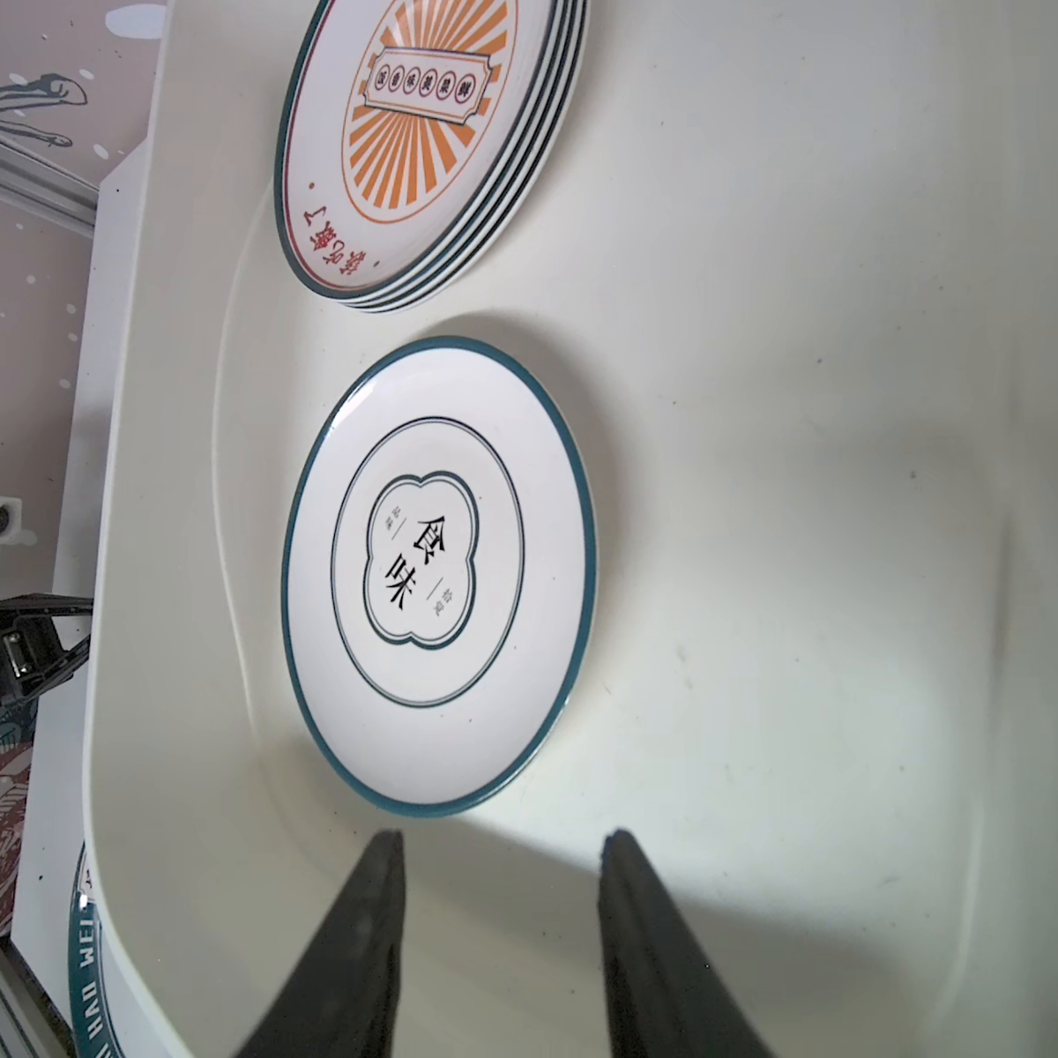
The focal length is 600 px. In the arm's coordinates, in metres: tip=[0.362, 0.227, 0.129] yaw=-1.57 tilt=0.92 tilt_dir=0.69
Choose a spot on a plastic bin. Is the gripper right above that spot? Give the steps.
Plastic bin: pixel (135, 460)
Spot straight below the gripper: (731, 758)
Gap right in the picture ~ -0.233 m
Gap up in the picture ~ 0.111 m
Picture right, in the arm's axes = (cos(yaw), sin(yaw)) = (cos(-1.57), sin(-1.57)) = (0.001, -1.000)
Picture up, in the arm's axes = (-sin(yaw), cos(yaw)) = (1.000, 0.001)
Move = gap right * picture right + gap up * picture up = -0.233 * (0.001, -1.000) + 0.111 * (1.000, 0.001) = (0.111, 0.233) m
Target = tip + move = (0.362, 0.227) + (0.111, 0.233) = (0.473, 0.460) m
Distance to move = sqrt(0.111**2 + 0.233**2) = 0.258 m
Lined up (within 0.02 m)? 0.258 >= 0.02, so no
